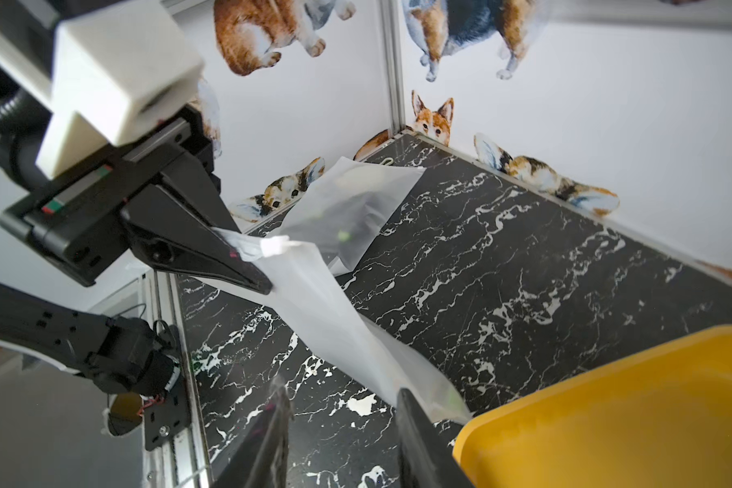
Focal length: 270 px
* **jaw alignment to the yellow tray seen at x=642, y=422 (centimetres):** right by 32.4 / down by 20.3
